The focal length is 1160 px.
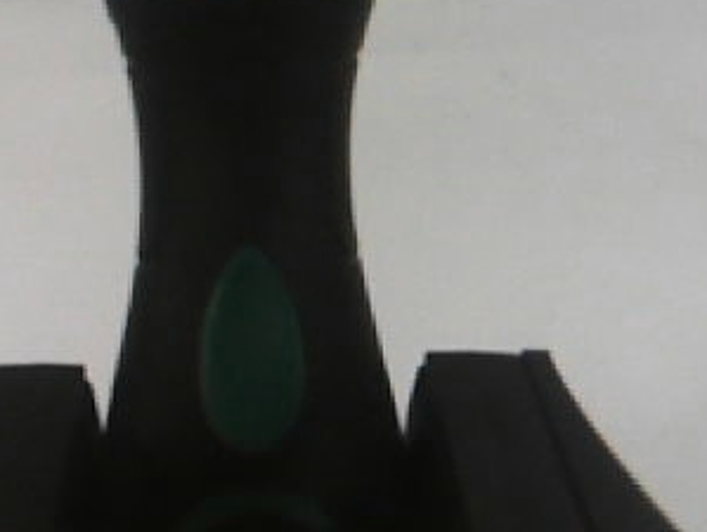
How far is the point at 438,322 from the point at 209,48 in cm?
44.3

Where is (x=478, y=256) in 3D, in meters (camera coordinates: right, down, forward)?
(0.059, -0.005, 0.562)

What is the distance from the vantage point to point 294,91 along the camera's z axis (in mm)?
102

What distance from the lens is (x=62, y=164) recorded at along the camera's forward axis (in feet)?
1.829

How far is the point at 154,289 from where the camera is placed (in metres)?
0.101

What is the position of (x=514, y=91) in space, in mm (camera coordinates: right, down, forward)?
(86, -93, 625)

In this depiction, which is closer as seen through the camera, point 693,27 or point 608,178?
point 608,178

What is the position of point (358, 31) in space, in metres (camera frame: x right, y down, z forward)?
(0.001, -0.021, 0.105)

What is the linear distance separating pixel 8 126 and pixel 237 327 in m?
0.500

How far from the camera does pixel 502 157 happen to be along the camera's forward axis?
598 mm

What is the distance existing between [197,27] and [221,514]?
4.1 centimetres

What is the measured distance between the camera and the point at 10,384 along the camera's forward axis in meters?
0.101

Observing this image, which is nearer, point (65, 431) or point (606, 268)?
point (65, 431)

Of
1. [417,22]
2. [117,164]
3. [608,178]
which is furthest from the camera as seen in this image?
[417,22]

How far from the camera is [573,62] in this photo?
64.3cm

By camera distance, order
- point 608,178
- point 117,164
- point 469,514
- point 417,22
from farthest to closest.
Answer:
1. point 417,22
2. point 608,178
3. point 117,164
4. point 469,514

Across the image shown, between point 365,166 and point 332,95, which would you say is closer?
point 332,95

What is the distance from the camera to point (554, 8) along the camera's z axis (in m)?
0.666

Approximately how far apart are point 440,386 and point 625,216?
504mm

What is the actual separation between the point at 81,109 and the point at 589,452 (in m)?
0.515

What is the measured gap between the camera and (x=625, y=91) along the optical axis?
636mm

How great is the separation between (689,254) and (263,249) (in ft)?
1.666

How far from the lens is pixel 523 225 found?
575 millimetres
